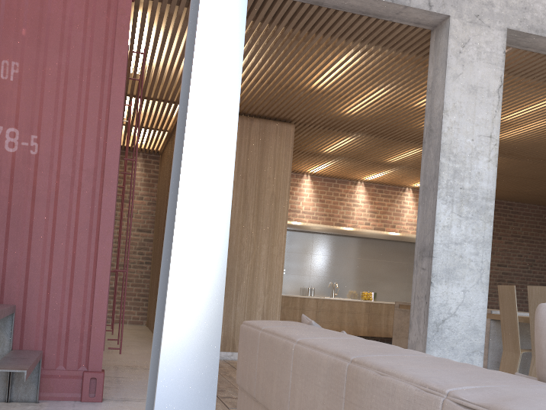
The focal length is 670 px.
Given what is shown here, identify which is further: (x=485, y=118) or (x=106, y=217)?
(x=485, y=118)

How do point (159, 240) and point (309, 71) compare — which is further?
point (159, 240)

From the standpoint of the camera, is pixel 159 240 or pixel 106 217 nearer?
pixel 106 217

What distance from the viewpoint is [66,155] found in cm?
476

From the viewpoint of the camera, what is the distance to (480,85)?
17.9ft

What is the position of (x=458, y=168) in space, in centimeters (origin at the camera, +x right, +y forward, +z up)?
(149, 535, 29)

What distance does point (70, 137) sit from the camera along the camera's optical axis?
4.78 meters

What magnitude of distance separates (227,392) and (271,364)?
322cm

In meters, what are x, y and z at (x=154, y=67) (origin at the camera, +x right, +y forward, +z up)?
(-1.30, 7.71, 1.50)

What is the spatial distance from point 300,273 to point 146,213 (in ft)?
10.1

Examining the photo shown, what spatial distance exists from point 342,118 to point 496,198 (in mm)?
6706

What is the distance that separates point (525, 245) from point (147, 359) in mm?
10019

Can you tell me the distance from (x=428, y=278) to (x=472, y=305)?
432 millimetres

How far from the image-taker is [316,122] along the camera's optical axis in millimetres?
9227

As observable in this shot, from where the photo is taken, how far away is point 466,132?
17.7 ft

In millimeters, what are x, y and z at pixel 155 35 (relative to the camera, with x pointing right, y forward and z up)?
(-1096, 6590, 1572)

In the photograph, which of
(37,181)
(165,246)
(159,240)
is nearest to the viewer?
(165,246)

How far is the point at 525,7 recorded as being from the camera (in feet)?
18.5

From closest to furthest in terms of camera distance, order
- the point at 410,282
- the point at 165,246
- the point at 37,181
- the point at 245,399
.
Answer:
the point at 165,246 < the point at 245,399 < the point at 37,181 < the point at 410,282

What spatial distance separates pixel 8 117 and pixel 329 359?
3.33 metres

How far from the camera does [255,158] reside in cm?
900

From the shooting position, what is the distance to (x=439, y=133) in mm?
5381

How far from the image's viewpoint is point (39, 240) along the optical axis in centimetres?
465
